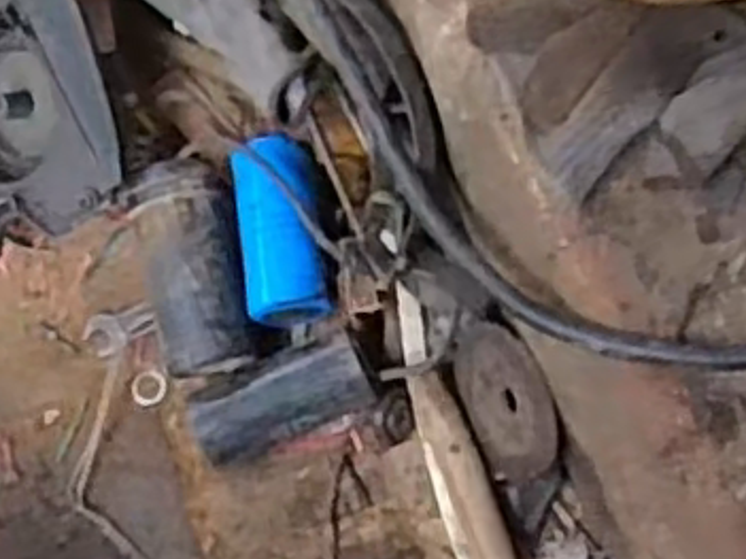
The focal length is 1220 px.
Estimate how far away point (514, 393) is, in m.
0.678
